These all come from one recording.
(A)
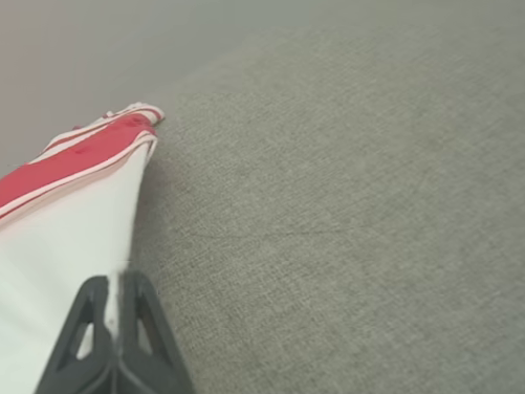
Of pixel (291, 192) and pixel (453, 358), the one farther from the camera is pixel (291, 192).
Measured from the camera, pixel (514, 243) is 0.165 meters away.
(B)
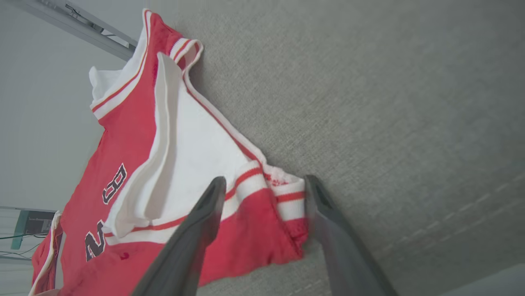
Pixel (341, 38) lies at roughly 0.091 meters from the camera.
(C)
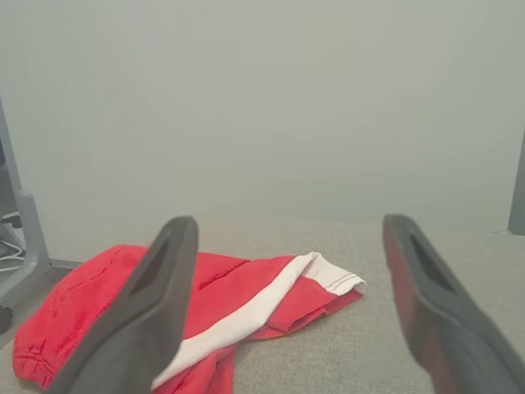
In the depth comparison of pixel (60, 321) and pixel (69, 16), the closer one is pixel (60, 321).
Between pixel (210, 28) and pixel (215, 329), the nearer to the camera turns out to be pixel (215, 329).
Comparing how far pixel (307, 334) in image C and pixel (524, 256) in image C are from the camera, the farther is pixel (524, 256) in image C.
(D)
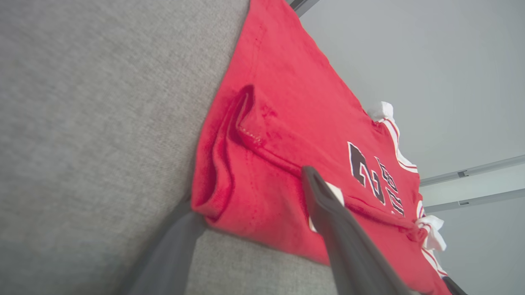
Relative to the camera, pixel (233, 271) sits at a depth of 0.088 meters.
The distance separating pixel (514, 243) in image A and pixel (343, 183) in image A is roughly 0.052 meters.
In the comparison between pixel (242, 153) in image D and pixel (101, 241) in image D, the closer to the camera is pixel (101, 241) in image D.
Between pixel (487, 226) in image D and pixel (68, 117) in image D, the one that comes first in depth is pixel (68, 117) in image D.
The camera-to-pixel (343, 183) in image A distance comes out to 0.192 meters.
